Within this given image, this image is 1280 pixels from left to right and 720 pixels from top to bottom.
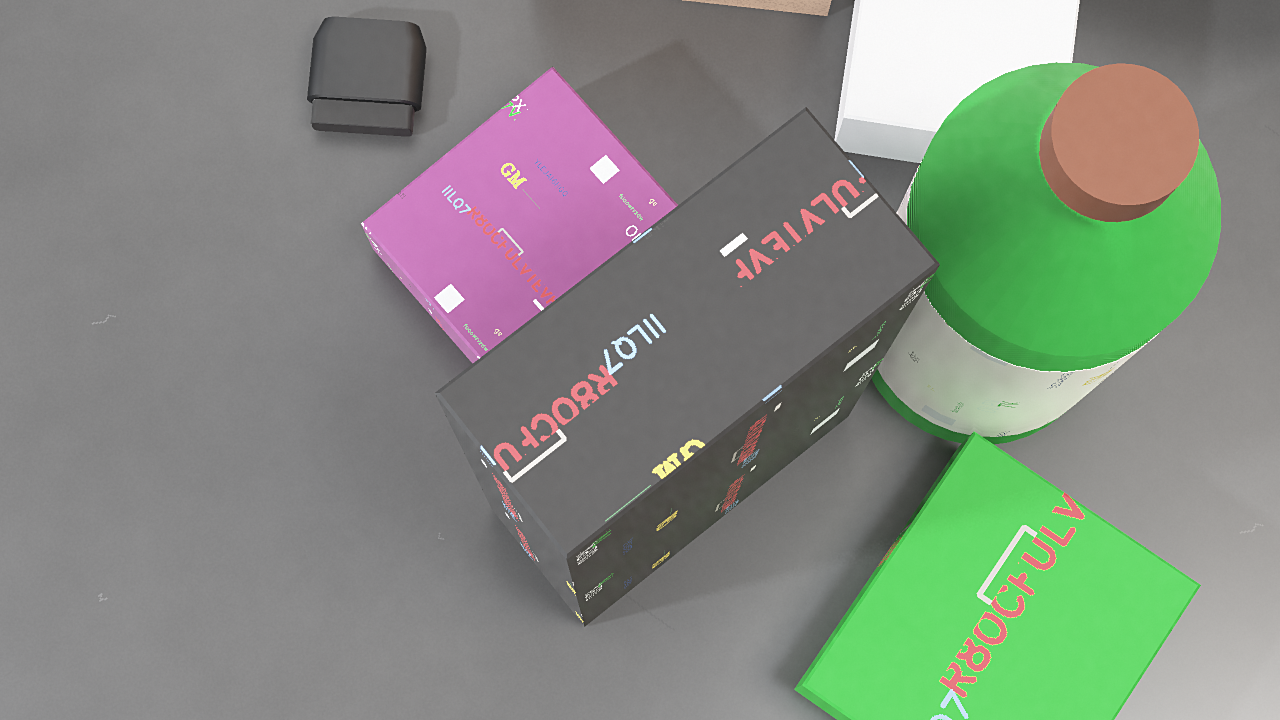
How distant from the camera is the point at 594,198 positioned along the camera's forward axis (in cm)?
57.4

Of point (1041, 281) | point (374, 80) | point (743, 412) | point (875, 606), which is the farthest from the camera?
point (374, 80)

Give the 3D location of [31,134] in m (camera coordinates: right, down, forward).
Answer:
(-0.178, -0.066, 0.607)

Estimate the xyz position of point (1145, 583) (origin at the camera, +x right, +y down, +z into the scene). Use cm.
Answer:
(13.5, 6.0, 55.5)

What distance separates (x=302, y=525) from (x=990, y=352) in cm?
20.9

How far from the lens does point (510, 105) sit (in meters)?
0.58

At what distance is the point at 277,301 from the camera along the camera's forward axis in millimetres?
598

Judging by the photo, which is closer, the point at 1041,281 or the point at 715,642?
the point at 1041,281

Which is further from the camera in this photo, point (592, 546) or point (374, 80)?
point (374, 80)

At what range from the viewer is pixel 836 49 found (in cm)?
61.4

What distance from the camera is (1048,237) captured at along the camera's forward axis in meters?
0.45

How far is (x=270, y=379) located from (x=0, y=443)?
7.8 centimetres

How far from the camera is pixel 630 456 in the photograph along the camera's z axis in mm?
409

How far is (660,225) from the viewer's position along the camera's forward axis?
1.371 ft

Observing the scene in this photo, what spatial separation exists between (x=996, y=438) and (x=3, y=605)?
28.1 centimetres

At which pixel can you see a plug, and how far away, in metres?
[366, 76], 0.599 metres

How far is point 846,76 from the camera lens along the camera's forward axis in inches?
23.47

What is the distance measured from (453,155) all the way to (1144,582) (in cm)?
22.1
